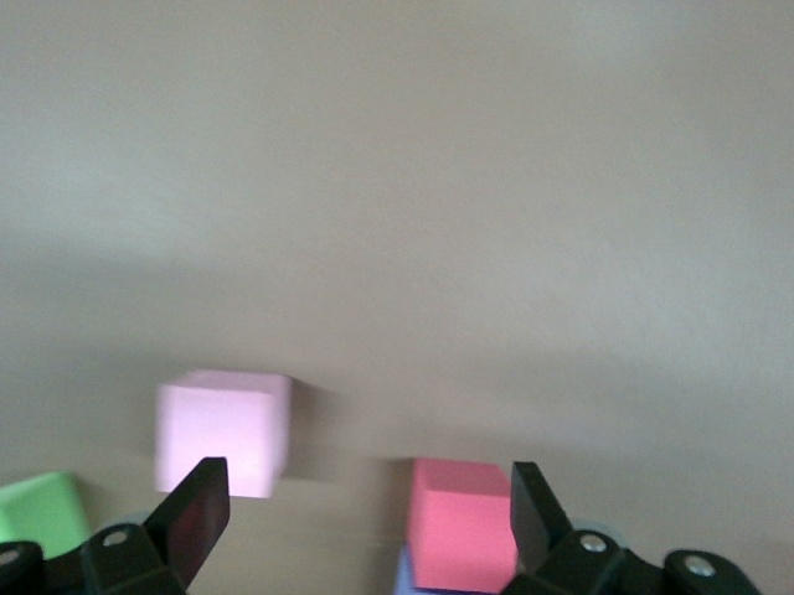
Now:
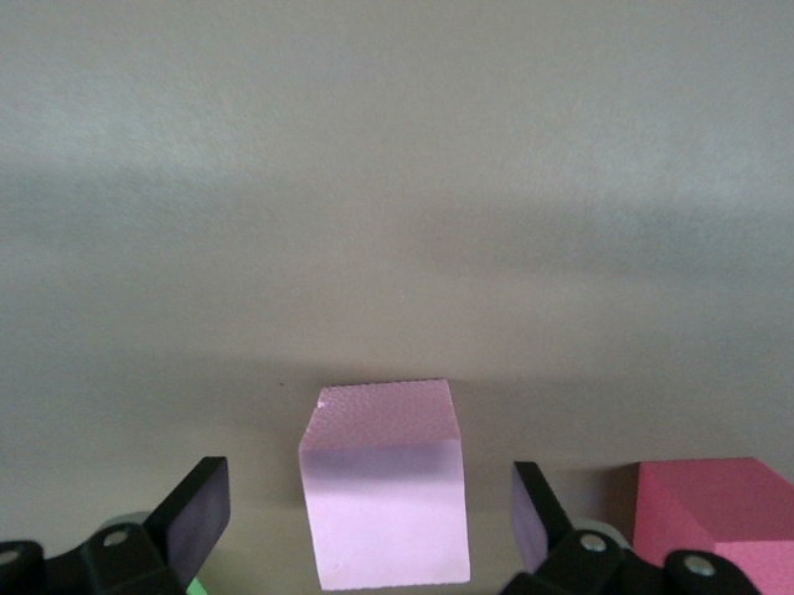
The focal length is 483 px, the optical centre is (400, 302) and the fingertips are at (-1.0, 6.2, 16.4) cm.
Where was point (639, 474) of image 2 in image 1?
[415, 465]
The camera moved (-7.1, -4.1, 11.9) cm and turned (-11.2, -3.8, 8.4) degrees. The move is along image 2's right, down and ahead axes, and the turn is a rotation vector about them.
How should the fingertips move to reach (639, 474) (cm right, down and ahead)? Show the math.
Same point in image 1: (415, 465)
Lens distortion: small
With the camera's turn undone = (415, 465) rotated by (11.2, 3.8, -8.4) degrees = (462, 360)
Parallax in x = 462 - 639 = -177 px
Pixels from centre = 462 - 400 = 62 px
Depth = (focal length · move right - pixels from centre · move ahead) / parallax = (483 · (-7.1) - 62 · 11.9) / (-177) = (-3429.3 - 737.8) / (-177) = -4167.1 / (-177) = 23.5 cm
Right of the camera ≈ 11.8 cm
Down from the camera ≈ 8.5 cm
Offset = (right, down, depth) - fingertips = (11.8, 8.5, 23.5) - (-1.0, 6.2, 16.4) = (12.8, 2.3, 7.1) cm
Between the fingers? no
